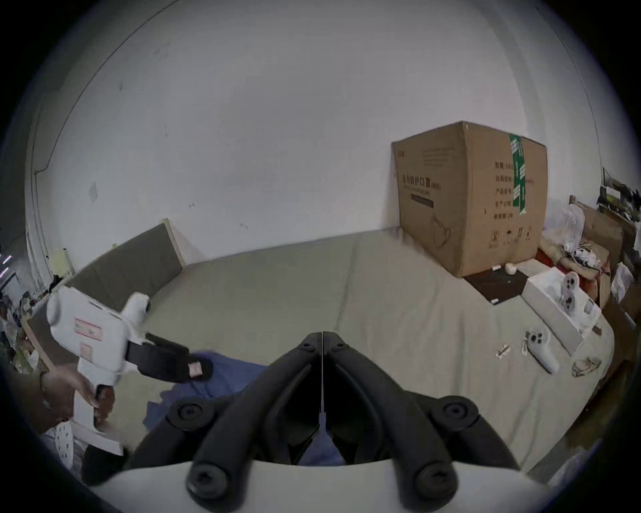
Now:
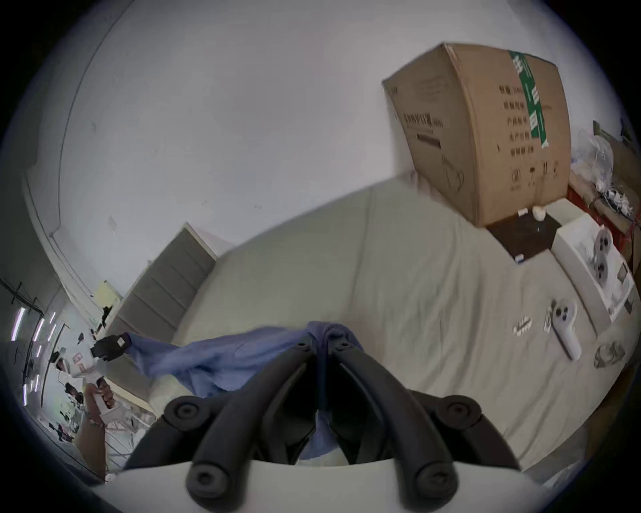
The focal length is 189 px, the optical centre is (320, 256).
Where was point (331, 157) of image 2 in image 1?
[328, 198]
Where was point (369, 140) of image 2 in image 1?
[366, 192]
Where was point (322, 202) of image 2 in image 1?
[308, 239]
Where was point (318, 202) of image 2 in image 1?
[304, 237]
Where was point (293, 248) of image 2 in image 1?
[273, 274]
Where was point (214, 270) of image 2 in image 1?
[180, 276]
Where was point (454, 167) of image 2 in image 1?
[442, 223]
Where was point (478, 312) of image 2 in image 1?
[463, 342]
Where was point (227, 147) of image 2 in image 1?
[236, 158]
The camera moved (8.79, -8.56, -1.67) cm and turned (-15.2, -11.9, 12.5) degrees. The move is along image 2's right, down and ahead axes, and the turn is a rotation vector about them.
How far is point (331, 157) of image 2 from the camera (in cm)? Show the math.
Match in image 1: (328, 198)
Lens distortion: too large to triangulate
Estimated depth ≈ 90.6 cm
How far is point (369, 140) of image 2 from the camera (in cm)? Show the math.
Match in image 1: (366, 192)
Lens distortion: too large to triangulate
Estimated depth ≈ 83.6 cm
